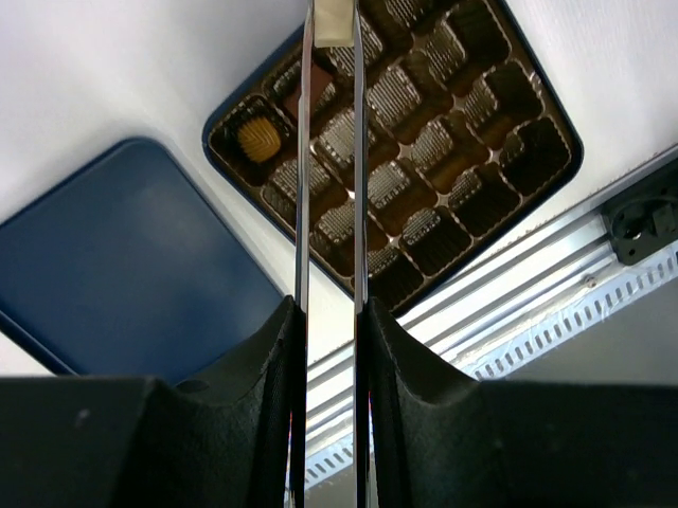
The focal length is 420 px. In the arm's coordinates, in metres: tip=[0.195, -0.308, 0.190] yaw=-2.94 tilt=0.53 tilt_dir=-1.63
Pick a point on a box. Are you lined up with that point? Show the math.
Box: pixel (572, 159)
Going straight down, the gripper lands at: (298, 201)
Gap right in the image: about 0.180 m
Gap up in the image: about 0.034 m
Image right, in the arm's axes = (cos(yaw), sin(yaw)) = (cos(-2.94), sin(-2.94)) = (-0.980, -0.200)
Image up, in the arm's axes = (-sin(yaw), cos(yaw)) = (0.200, -0.980)
Move = gap right * image right + gap up * image up = 0.180 * (-0.980, -0.200) + 0.034 * (0.200, -0.980) = (-0.170, -0.069) m
New position = tip + move = (0.195, -0.308) + (-0.170, -0.069) = (0.025, -0.377) m
Distance to move = sqrt((-0.170)^2 + (-0.069)^2) = 0.183 m
Lined up (within 0.02 m)? 0.183 >= 0.02, so no
